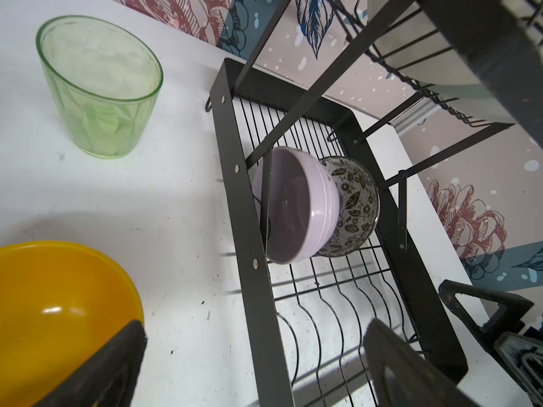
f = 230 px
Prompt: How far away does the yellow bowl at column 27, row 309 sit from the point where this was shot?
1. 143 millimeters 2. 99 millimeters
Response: 1

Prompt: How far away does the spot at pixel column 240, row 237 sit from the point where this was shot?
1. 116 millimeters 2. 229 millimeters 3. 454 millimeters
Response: 2

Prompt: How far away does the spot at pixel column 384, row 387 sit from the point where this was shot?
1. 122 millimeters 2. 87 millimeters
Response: 2

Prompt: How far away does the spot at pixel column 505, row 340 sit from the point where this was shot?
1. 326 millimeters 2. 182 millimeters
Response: 2

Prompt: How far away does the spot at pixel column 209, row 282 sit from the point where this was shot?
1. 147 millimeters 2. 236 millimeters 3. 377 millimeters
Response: 2

